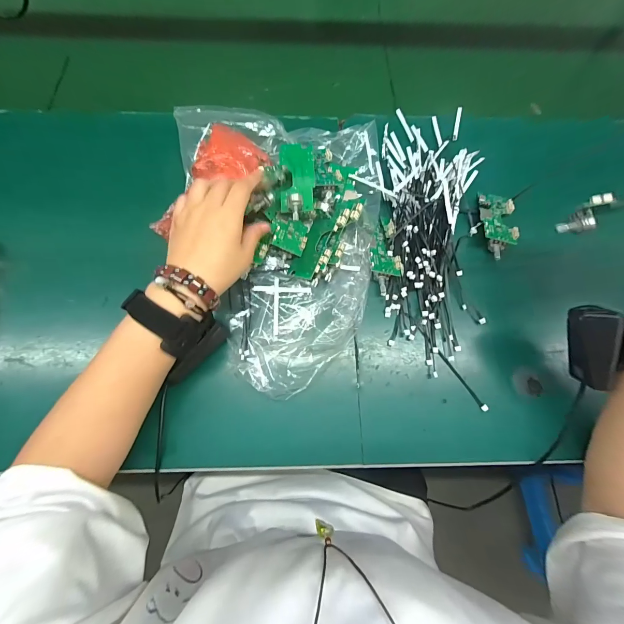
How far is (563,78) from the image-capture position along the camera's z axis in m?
0.735

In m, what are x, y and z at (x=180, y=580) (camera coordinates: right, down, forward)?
(-0.110, 0.223, 0.264)

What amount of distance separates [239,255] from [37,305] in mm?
241

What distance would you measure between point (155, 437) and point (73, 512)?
0.084m

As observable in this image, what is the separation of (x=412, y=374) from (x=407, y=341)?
0.115ft

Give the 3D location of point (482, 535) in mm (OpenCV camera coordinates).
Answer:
(441, 573, 835)

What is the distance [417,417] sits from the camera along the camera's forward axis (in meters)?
0.324

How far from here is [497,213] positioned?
0.377 metres

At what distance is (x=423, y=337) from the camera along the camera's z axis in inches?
13.56

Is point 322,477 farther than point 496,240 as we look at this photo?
Yes

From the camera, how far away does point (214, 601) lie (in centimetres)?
20.7

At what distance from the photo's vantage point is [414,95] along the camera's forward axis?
959 millimetres

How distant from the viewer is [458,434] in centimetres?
32.1

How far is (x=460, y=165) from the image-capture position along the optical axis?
0.392 meters

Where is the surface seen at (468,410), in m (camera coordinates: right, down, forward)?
(0.162, 0.101, 0.327)

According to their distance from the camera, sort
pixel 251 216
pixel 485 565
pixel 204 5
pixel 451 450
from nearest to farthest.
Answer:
pixel 451 450, pixel 251 216, pixel 204 5, pixel 485 565

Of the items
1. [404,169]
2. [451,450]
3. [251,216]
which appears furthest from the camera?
[404,169]

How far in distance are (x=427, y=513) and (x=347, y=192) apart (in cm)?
44.9

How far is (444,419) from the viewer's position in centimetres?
32.3

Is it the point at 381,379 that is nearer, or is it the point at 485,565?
the point at 381,379

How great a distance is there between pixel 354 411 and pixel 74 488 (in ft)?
0.795

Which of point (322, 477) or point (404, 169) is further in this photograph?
point (322, 477)

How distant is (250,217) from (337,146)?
6.36 inches
